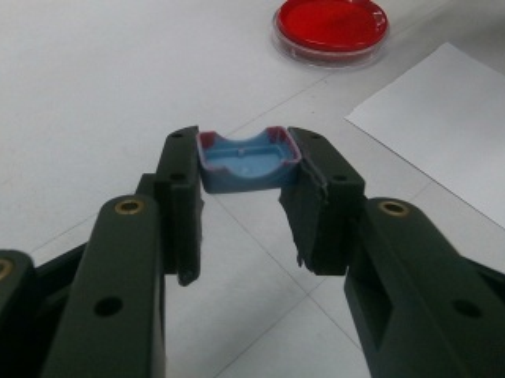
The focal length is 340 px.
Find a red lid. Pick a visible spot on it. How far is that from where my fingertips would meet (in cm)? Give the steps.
Where the fingertips would meet: at (234, 174), depth ≈ 10.8 cm
Red lid: at (329, 25), depth ≈ 23.7 cm
Forward = object depth - fingertip depth = 23.7 - 10.8 = 12.9 cm
Right of the fingertips ≈ 7.1 cm
Down from the fingertips ≈ -10.9 cm
Total distance = √(forward² + right² + down²) = √(12.9² + 7.1² + (-10.9)²) = 18.3 cm
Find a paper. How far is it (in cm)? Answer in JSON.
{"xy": [456, 118], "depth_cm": 19.7}
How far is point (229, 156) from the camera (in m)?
0.083
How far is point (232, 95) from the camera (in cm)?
21.7
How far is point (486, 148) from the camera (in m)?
0.184
